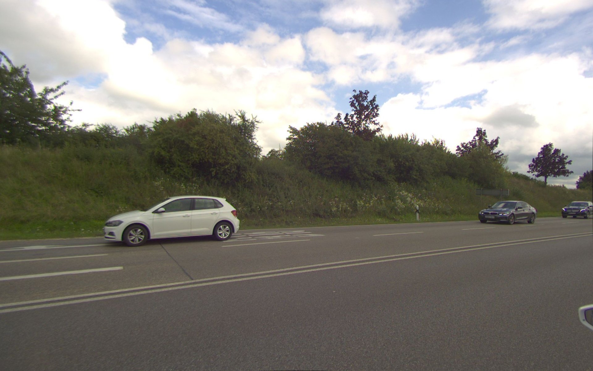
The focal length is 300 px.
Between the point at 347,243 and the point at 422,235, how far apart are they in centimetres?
381

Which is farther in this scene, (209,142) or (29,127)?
(29,127)

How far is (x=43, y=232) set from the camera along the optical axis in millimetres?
11117

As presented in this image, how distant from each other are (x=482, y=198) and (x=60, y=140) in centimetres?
3591

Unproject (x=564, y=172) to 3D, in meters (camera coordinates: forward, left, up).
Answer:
(46.28, -40.44, 2.17)

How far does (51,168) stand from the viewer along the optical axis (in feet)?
48.4

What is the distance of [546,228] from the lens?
1497cm

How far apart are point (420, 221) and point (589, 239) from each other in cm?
777

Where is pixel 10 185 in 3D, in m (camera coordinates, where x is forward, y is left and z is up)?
(13.31, 12.61, 0.07)

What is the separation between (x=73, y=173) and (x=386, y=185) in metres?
21.0

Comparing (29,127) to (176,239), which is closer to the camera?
(176,239)

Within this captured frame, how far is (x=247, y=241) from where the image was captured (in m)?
9.30

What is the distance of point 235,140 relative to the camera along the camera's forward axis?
1865cm

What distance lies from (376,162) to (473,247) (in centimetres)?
1807

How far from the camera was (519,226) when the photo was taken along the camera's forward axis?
1531 centimetres

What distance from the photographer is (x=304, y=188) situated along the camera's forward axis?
68.3 ft

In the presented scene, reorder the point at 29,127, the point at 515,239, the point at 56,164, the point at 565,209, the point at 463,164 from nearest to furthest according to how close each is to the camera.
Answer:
the point at 515,239 < the point at 56,164 < the point at 29,127 < the point at 565,209 < the point at 463,164

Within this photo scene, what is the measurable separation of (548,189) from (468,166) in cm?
2408

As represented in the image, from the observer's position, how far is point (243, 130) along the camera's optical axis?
1925 cm

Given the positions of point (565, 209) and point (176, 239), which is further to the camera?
point (565, 209)

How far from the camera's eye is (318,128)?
79.7 feet

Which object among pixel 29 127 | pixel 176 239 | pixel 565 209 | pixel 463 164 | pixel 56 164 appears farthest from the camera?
pixel 463 164

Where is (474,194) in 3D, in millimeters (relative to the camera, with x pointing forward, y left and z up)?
(30784, -17837, -643)
